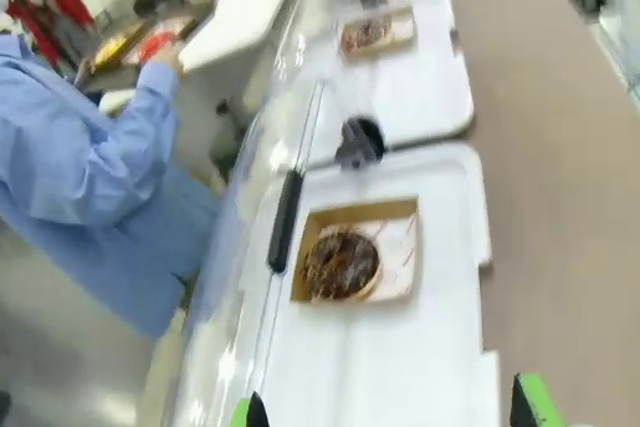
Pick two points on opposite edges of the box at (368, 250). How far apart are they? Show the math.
Actual size ≈ 14.6 cm
Opposite edges: (298, 250), (418, 250)
Size in the image = 418 − 298 = 120 px
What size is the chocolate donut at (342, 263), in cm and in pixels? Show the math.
Actual size ≈ 9.0 cm
Opposite edges: (303, 265), (379, 265)
Size in the image = 379 − 303 = 76 px
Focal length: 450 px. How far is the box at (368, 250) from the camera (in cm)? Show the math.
Distance from the camera = focal length × actual size ÷ size in the image = 450 × 14.6 ÷ 120 = 54.8 cm
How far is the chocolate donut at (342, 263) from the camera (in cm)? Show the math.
Distance from the camera = focal length × actual size ÷ size in the image = 450 × 9.0 ÷ 76 = 53.3 cm
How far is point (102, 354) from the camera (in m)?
1.871
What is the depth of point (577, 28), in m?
0.640
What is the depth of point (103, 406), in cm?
170.3
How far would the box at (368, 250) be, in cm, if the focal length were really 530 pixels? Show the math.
Distance from the camera = focal length × actual size ÷ size in the image = 530 × 14.6 ÷ 120 = 64.5 cm
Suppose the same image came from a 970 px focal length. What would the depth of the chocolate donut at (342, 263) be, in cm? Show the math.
Distance from the camera = focal length × actual size ÷ size in the image = 970 × 9.0 ÷ 76 = 114.9 cm
